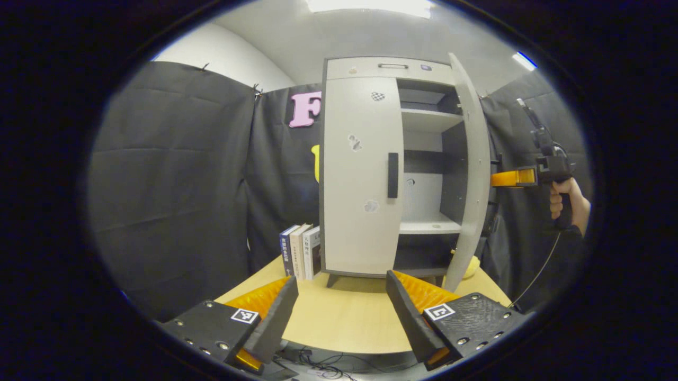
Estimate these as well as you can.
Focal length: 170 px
nearer of the spot at 366,136 and the spot at 243,125: the spot at 366,136
depth reading for the spot at 252,147: 1095 mm
measured depth of the spot at 260,182: 1124 mm
viewer distance to the spot at 257,124: 1087 mm
the spot at 238,133 depth estimate: 1009 mm
the spot at 247,158 depth: 1104 mm
spatial distance the spot at 243,125 to the spot at 260,182: 529 mm
